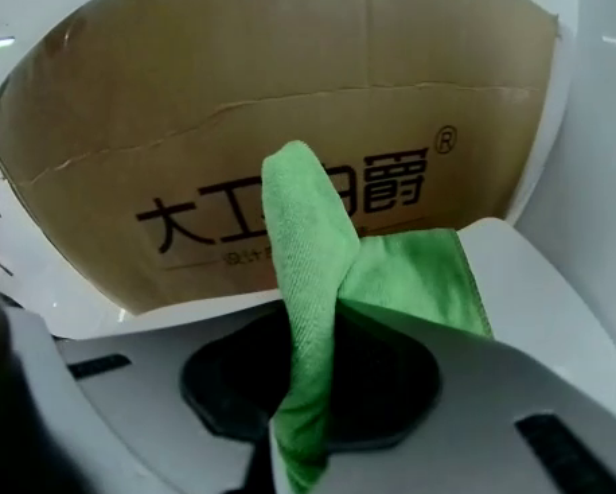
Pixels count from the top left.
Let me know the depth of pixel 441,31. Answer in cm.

approximately 9.0 centimeters

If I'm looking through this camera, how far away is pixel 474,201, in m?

approximately 0.244 meters

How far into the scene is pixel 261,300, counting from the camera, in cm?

approximately 14.3 centimeters

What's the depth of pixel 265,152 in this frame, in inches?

approximately 6.5 inches

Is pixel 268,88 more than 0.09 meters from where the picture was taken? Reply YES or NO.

YES

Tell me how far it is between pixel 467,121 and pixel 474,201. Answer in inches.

approximately 5.2 inches

